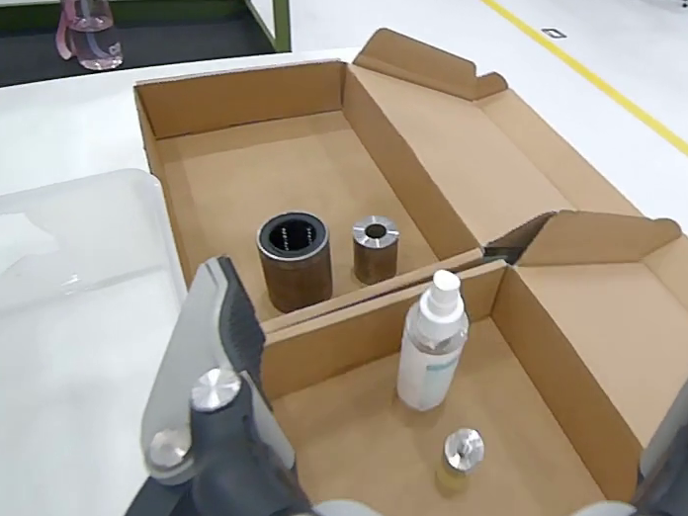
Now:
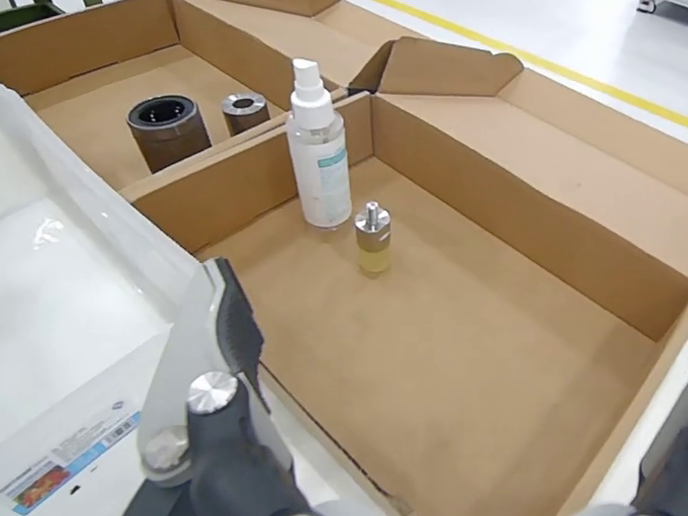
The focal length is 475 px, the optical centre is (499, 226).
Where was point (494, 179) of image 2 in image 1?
[614, 428]
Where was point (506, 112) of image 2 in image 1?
[648, 290]
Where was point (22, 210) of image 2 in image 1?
[139, 279]
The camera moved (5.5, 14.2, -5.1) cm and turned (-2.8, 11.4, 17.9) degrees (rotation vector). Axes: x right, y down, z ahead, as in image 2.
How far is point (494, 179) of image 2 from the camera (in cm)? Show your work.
Match in image 1: (614, 428)
Lens distortion: small
Without the rotation = (614, 428) rotated by (2.8, -11.4, -17.9) degrees = (567, 366)
Disparity in y = 366 − 179 = 187 px
Pixels from centre = 366 − 226 = 140 px
Depth = (focal length × move down − pixels from centre × move ahead) / disparity = (475 × 14.2 − 140 × (-5.1)) / 187 = (6745 − (-714)) / 187 = 7459 / 187 = 39.9 cm
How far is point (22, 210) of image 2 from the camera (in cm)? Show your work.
Match in image 1: (139, 279)
Lens distortion: too large to triangulate
Estimated depth ≈ 37.4 cm
